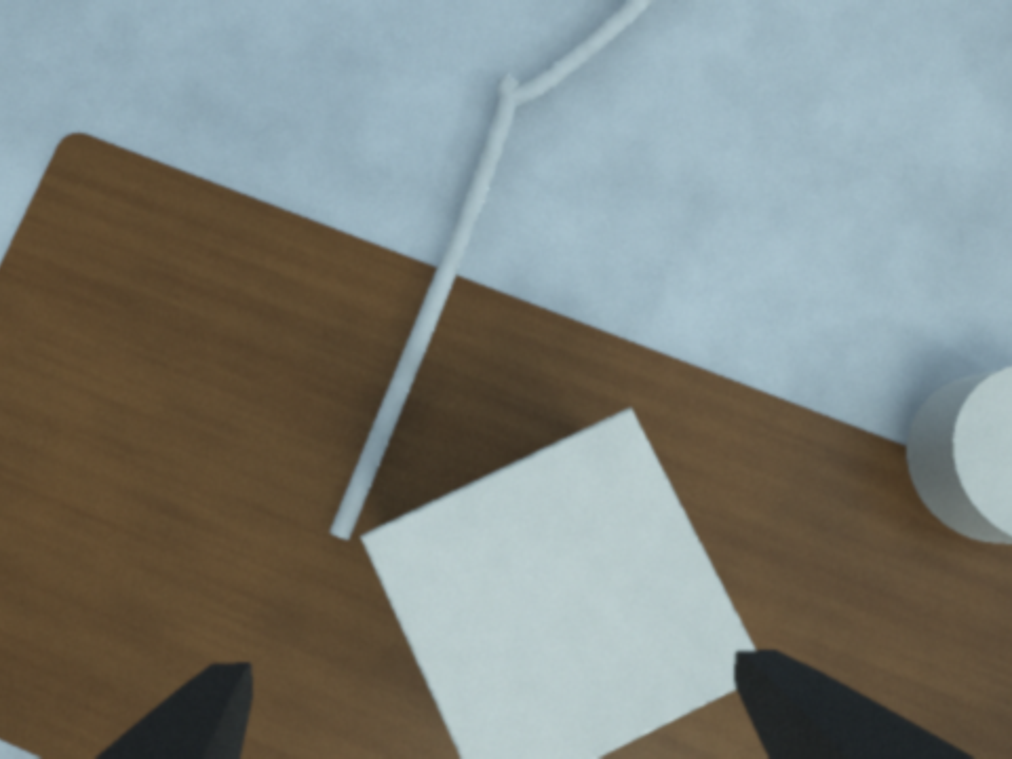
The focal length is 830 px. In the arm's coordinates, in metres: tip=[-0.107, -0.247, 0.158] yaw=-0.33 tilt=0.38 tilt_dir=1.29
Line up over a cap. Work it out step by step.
Cap: at (1006, 456)
Going straight down, the gripper lands at: (464, 592)
Gap right in the picture: about 0.170 m
Gap up in the picture: about 0.034 m
Picture right, in the arm's axes = (cos(yaw), sin(yaw)) = (cos(-0.33), sin(-0.33)) = (0.946, -0.324)
Picture up, in the arm's axes = (-sin(yaw), cos(yaw)) = (0.324, 0.946)
Move = gap right * picture right + gap up * picture up = 0.170 * (0.946, -0.324) + 0.034 * (0.324, 0.946) = (0.172, -0.023) m
Goal = tip + move = (-0.107, -0.247) + (0.172, -0.023) = (0.065, -0.270) m
Distance to move = sqrt(0.172^2 + (-0.023)^2) = 0.174 m
Lined up before moving (within 0.02 m)? 0.174 >= 0.02, so no
